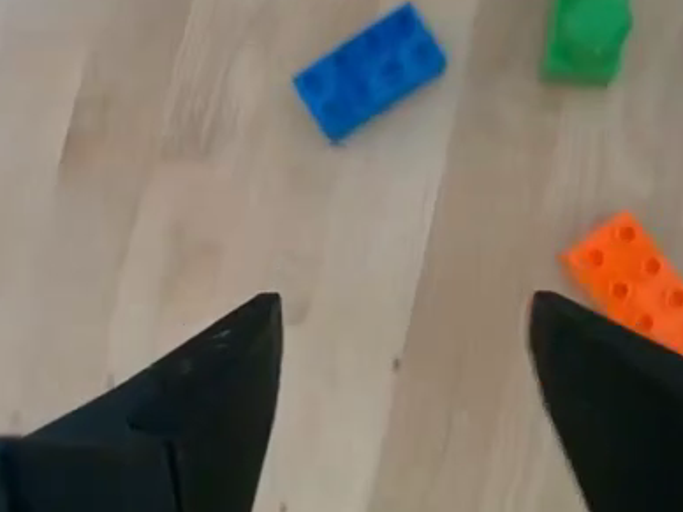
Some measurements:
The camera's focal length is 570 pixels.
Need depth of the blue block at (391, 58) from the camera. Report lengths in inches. I'd estimate 9.7 in.
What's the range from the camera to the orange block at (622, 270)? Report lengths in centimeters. Approximately 22.7 cm.
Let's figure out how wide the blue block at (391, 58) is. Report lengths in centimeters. Looks like 3.3 cm.
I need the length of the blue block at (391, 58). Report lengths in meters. I'd say 0.061 m.
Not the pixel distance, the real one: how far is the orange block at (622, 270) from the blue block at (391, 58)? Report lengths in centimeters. Around 12.9 cm.
